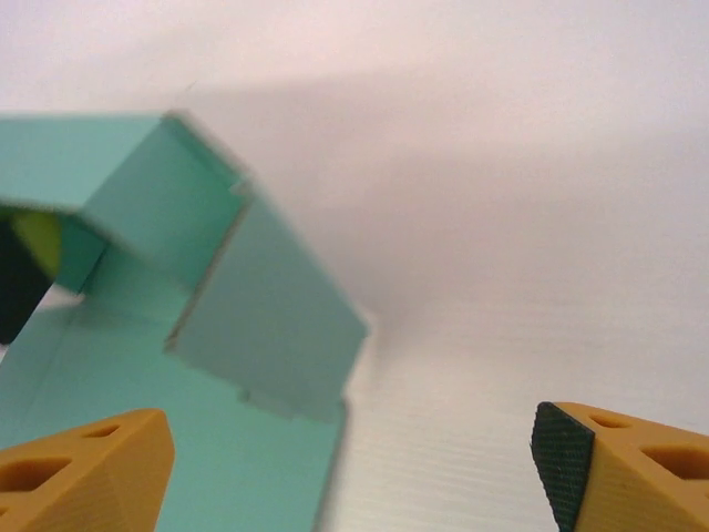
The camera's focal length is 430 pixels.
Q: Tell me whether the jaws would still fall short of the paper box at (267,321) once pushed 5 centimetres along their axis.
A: no
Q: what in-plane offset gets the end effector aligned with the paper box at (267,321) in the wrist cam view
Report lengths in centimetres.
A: 2.6 centimetres to the left and 0.7 centimetres up
